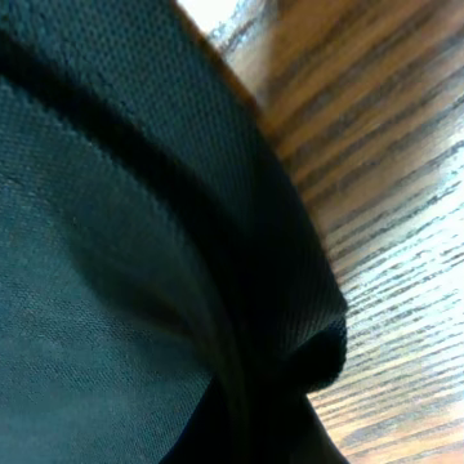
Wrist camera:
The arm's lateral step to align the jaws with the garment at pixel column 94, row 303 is 3.1 cm left.
